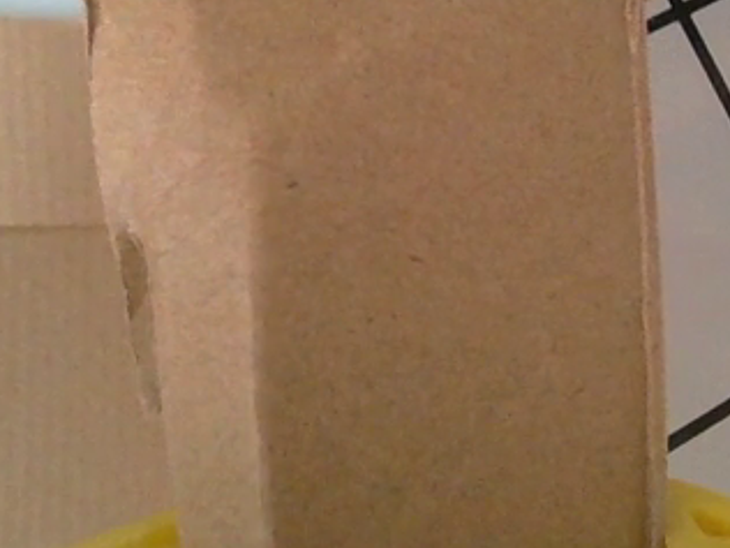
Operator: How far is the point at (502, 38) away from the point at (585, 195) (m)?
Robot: about 0.013 meters
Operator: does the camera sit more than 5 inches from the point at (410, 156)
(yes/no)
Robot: no
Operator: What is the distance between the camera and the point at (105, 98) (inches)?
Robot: about 2.5 inches
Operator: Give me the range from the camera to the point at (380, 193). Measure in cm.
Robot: about 6.4 centimeters
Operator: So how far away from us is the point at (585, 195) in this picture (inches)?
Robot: about 2.7 inches
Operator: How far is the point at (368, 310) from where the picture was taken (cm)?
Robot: about 6.4 centimeters
